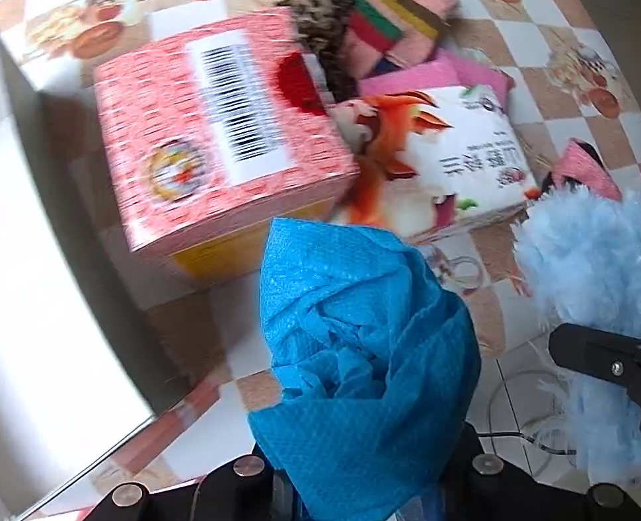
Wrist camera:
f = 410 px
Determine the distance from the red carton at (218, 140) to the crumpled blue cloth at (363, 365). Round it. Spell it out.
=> Nine centimetres.
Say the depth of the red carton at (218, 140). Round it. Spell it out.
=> Thirteen centimetres.
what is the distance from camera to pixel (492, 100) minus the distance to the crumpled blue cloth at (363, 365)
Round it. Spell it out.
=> Seventeen centimetres.
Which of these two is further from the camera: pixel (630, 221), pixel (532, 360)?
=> Pixel (532, 360).
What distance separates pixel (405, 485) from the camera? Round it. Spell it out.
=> Seven centimetres.
